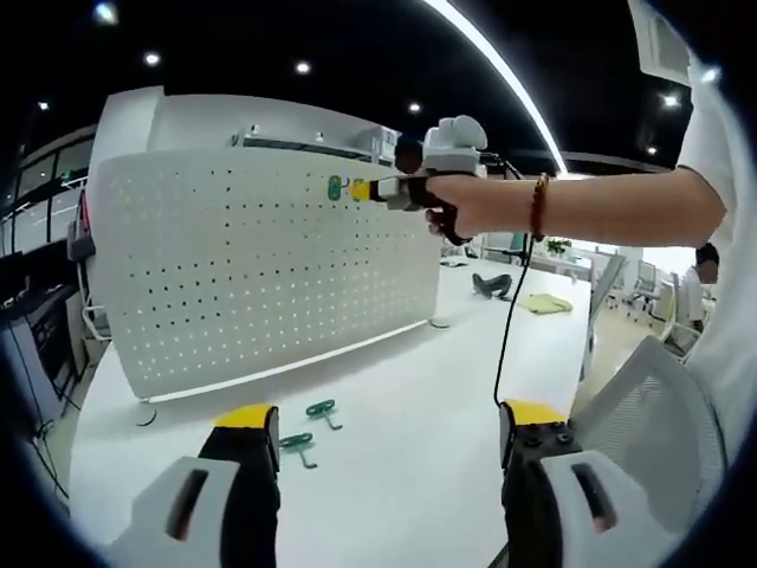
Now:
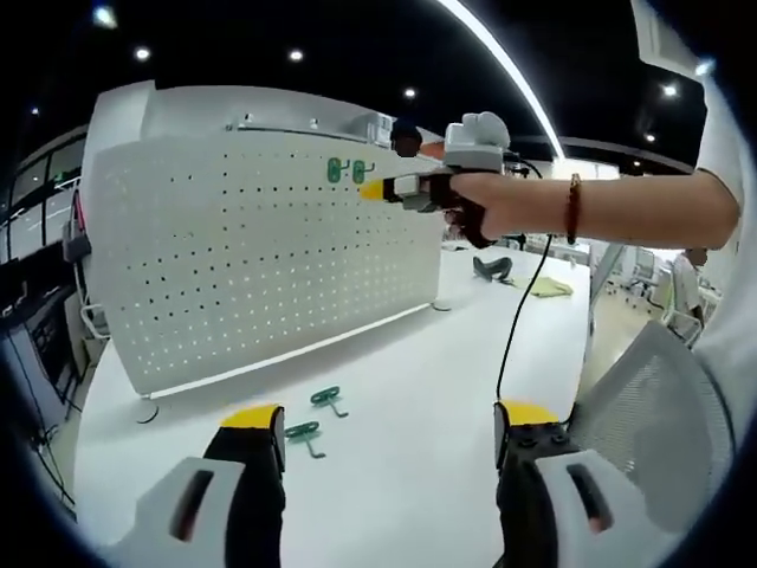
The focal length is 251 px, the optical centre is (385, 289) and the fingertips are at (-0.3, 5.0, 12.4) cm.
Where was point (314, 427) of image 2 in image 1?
[307, 438]
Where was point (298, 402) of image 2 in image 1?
[293, 414]
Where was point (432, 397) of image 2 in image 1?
[427, 412]
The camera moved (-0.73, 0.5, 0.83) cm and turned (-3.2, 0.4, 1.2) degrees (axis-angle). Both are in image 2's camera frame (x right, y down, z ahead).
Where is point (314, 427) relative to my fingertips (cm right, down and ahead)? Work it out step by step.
Match in image 1: (307, 438)
Lens distortion: too large to triangulate
Depth by eye ≈ 25.7 cm
Right of the camera ≈ -8.4 cm
Down from the camera ≈ 16.3 cm
From the fingertips = (right, down, depth) - fingertips = (-8.4, 16.3, 25.7) - (-0.3, 5.0, 12.4) = (-8.1, 11.3, 13.3) cm
Between the fingers? no
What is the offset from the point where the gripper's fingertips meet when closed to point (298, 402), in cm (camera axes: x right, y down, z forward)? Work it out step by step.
Match in image 1: (293, 414)
Lens distortion: too large to triangulate
Depth by eye ≈ 30.7 cm
Right of the camera ≈ -11.9 cm
Down from the camera ≈ 15.6 cm
From the fingertips = (right, down, depth) - fingertips = (-11.9, 15.6, 30.7) - (-0.3, 5.0, 12.4) = (-11.6, 10.6, 18.3) cm
Between the fingers? no
